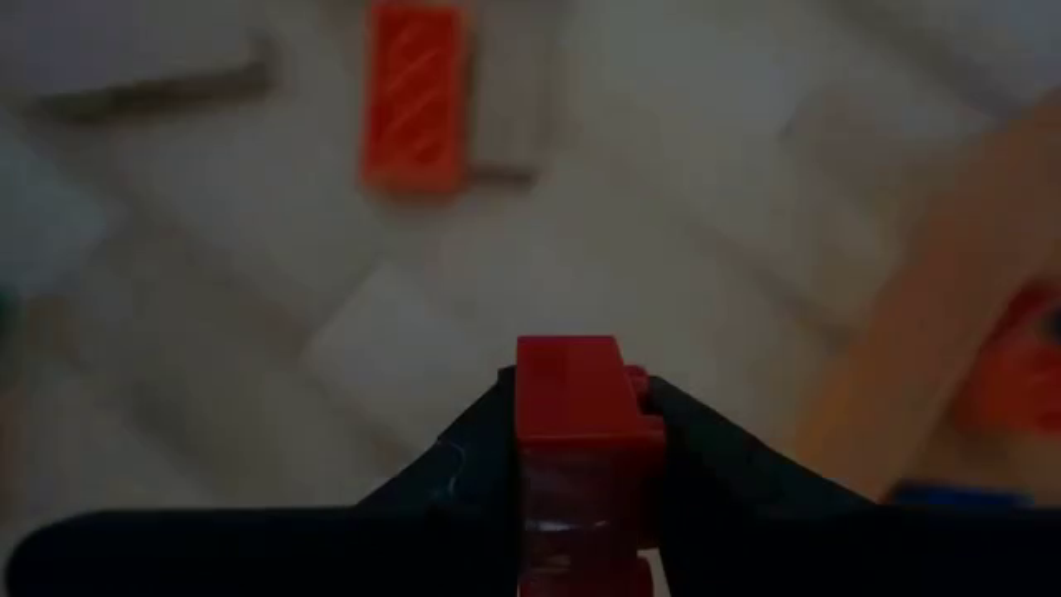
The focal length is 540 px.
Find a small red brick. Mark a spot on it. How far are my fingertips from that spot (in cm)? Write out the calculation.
Where the fingertips would meet: pixel (587, 392), depth ≈ 10.9 cm
Small red brick: pixel (579, 417), depth ≈ 7.9 cm
Ahead = object depth − fingertip depth = 7.9 − 10.9 = -3.0 cm
Right of the fingertips ≈ -0.4 cm
Down from the fingertips ≈ -0.1 cm
Total distance = √(ahead² + right² + down²) = √((-3.0)² + (-0.4)² + (-0.1)²) = 3.0 cm
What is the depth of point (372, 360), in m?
0.187
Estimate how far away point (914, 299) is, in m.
0.211
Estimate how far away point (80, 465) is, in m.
0.173
